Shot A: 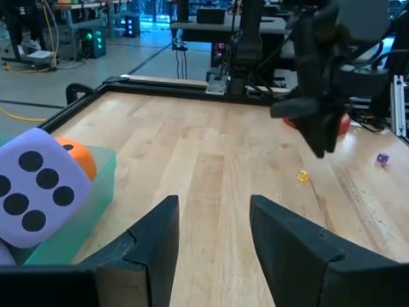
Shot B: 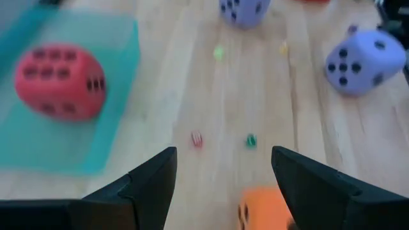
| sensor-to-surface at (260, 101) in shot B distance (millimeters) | 351 |
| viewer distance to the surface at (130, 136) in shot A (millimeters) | 543 |
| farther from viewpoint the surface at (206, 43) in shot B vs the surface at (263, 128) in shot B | surface at (206, 43) in shot B |
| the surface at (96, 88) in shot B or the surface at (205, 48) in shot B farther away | surface at (205, 48) in shot B |
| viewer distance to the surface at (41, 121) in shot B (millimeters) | 305 |
